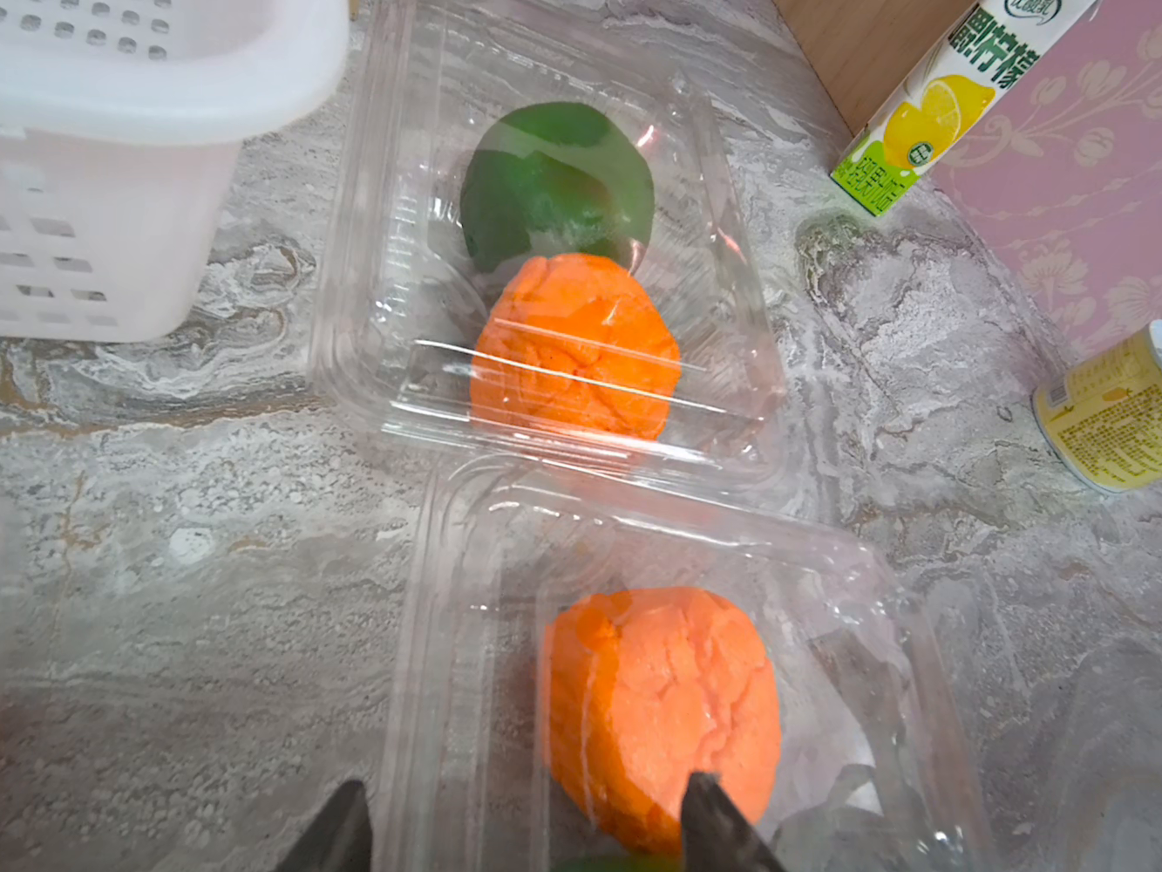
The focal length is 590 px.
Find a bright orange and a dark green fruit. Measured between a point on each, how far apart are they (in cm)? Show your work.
Bright orange: at (654, 659), depth ~ 13.9 cm
Dark green fruit: at (555, 194), depth ~ 19.7 cm
Difference across the image ~ 13.0 cm
Depth difference = 19.7 - 13.9 = 5.8 cm
Total distance = sqrt(difference across the image**2 + depth difference**2) = sqrt(13.0**2 + 5.8**2) = 14.2 cm
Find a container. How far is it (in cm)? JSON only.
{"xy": [474, 52], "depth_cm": 31.3}
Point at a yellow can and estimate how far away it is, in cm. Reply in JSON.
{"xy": [1148, 408], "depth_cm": 31.5}
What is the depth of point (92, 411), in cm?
16.6
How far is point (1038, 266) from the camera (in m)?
0.491
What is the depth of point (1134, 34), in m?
0.417
